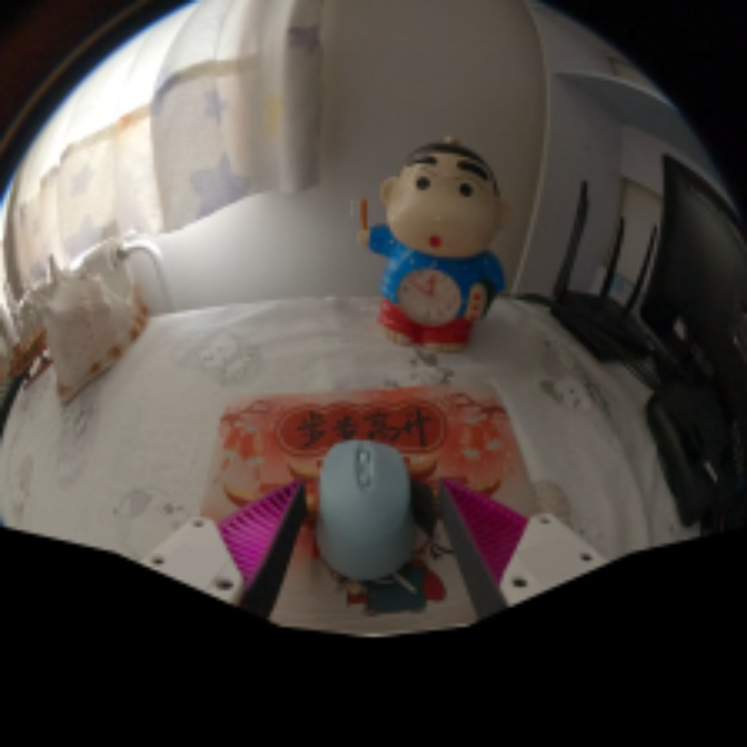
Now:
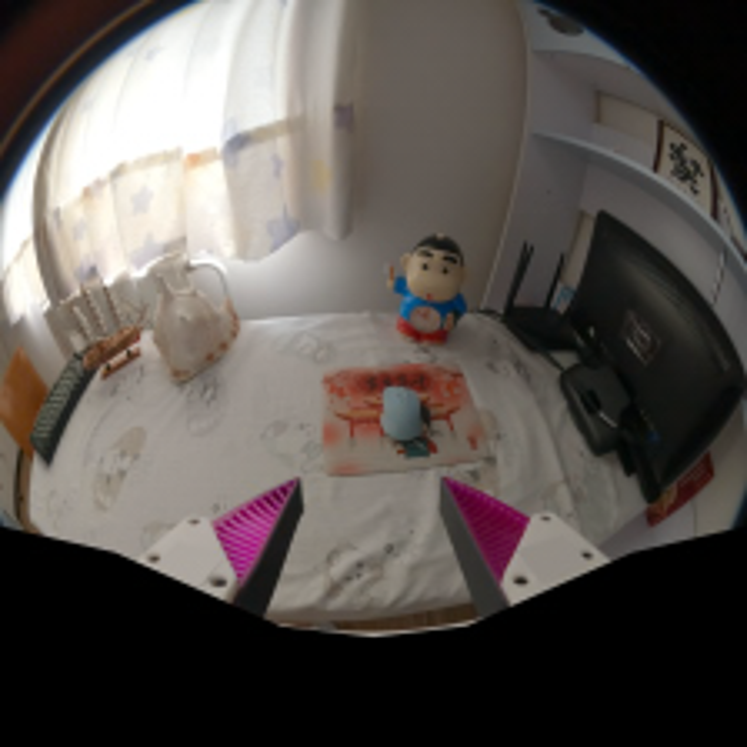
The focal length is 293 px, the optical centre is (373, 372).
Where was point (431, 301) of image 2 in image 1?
[441, 257]
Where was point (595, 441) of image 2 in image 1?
[689, 506]
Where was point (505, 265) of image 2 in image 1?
[542, 240]
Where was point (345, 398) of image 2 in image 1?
[252, 460]
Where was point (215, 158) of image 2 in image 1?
[146, 114]
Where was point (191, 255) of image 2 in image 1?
[122, 236]
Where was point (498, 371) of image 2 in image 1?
[562, 399]
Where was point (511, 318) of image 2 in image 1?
[566, 307]
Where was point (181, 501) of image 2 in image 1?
out of view
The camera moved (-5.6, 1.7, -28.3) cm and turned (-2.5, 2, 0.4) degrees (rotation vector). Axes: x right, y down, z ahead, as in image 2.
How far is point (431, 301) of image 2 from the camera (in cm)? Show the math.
Match in image 1: (441, 257)
Lens distortion: too large to triangulate
Depth ≈ 52.2 cm
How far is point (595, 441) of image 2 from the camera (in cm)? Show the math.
Match in image 1: (689, 506)
Lens distortion: too large to triangulate
Depth ≈ 42.2 cm
